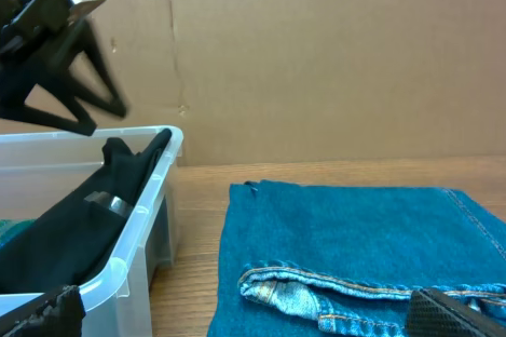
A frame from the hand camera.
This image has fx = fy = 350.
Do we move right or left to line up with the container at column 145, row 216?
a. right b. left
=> b
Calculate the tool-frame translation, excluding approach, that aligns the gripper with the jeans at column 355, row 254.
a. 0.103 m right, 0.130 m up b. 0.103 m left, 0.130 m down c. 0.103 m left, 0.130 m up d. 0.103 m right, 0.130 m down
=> d
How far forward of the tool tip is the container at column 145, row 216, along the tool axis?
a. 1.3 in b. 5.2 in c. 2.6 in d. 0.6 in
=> b
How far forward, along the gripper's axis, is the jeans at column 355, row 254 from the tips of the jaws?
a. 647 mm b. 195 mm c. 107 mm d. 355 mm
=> b
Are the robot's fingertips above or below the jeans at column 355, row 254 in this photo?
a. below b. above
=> a
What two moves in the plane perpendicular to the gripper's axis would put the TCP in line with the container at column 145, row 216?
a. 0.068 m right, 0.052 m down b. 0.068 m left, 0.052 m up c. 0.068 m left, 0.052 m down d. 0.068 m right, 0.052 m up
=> c
